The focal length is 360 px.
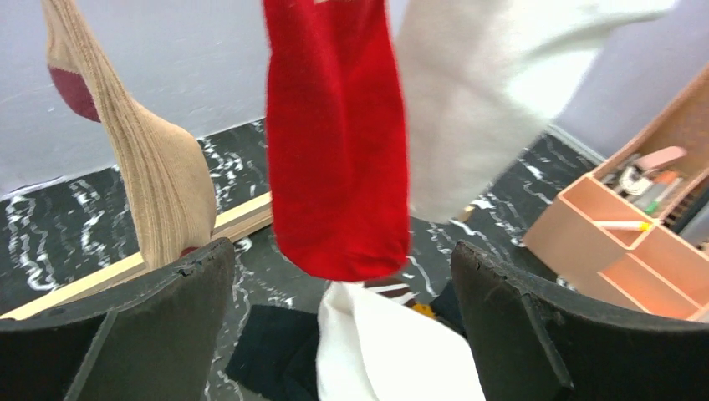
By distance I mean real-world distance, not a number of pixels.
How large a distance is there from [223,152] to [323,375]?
0.334m

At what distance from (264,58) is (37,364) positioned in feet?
1.643

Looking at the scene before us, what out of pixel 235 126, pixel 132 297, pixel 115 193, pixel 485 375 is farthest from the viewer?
pixel 235 126

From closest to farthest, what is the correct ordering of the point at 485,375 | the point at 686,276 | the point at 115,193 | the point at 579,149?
the point at 485,375, the point at 686,276, the point at 115,193, the point at 579,149

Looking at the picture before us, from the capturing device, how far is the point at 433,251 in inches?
17.08

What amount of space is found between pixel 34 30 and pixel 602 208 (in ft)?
2.028

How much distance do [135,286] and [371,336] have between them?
210 mm

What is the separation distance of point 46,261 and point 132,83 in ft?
0.700

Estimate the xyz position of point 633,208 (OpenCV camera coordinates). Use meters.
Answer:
(0.310, 0.005, 0.388)

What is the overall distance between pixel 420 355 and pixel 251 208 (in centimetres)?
22.4

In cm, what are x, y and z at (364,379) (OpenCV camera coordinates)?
(1.3, 13.3, 27.1)

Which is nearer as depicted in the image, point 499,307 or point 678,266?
point 499,307

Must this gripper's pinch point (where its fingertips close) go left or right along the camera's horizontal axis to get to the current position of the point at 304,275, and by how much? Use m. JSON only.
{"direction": "left", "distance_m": 0.045}

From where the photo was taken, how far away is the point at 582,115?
0.637 meters

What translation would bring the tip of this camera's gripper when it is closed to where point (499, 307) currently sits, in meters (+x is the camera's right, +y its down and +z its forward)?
(0.046, 0.012, -0.046)

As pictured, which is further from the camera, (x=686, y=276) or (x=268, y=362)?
(x=686, y=276)

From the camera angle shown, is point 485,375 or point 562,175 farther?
point 562,175

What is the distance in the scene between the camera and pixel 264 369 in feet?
1.056

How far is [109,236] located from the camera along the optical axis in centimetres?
39.5

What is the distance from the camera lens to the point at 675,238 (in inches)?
14.48

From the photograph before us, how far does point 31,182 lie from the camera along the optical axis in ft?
1.381

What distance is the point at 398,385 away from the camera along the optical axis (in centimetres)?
26.6

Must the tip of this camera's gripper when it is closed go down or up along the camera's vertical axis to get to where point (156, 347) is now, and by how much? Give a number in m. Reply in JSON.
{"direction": "down", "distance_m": 0.018}

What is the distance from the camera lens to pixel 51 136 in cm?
40.1

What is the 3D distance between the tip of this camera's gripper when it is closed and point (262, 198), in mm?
265

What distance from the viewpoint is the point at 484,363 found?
0.374 feet

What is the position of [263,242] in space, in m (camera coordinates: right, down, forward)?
(-0.096, 0.044, 0.414)
